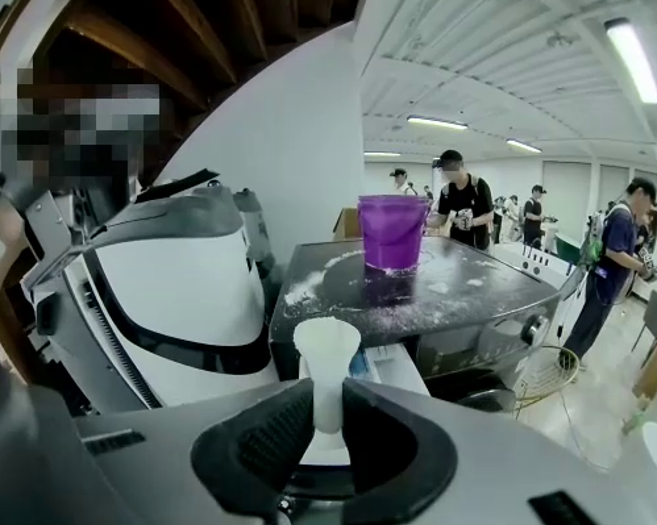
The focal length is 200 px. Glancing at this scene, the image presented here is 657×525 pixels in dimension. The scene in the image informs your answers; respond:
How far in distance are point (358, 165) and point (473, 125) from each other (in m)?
3.679

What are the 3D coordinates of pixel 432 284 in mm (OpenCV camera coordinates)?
(204, 41, 362)

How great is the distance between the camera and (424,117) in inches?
110.18

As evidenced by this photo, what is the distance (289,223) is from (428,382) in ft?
5.120

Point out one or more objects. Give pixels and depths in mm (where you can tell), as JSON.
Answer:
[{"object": "wire basket", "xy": [547, 374]}, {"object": "large white appliance", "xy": [167, 290], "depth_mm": 331}, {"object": "white scoop", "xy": [327, 341]}, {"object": "detergent drawer", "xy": [394, 369], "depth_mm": 246}, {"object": "purple bucket", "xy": [391, 230], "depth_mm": 414}, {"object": "washing machine", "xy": [485, 341], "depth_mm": 254}]

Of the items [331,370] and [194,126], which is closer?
[331,370]

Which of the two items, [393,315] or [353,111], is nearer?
[393,315]

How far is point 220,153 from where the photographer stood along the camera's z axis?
52.68 inches

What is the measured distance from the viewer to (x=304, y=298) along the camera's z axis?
0.350 m

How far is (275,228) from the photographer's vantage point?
5.388 feet

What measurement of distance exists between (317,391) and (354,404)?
0.022 metres

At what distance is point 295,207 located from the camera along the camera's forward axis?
5.295ft

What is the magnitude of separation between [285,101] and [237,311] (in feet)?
5.171

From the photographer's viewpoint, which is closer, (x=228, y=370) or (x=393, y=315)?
(x=393, y=315)

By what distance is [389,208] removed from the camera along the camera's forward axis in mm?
392

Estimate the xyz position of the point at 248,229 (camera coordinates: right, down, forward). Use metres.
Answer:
(-0.447, -0.189, 1.069)

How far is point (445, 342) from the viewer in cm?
24.6

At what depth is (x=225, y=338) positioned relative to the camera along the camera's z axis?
420 millimetres
